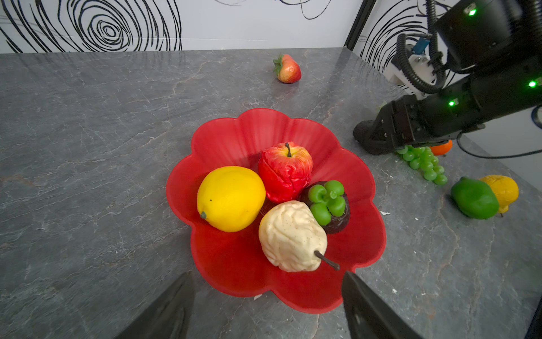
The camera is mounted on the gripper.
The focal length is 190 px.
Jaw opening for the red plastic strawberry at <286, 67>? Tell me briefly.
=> Roughly 52 mm.
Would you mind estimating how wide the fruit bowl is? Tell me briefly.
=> About 245 mm, judging by the image.
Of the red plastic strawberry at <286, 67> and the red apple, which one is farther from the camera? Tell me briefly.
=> The red plastic strawberry is more distant.
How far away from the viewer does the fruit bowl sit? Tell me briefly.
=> Roughly 279 mm from the viewpoint.
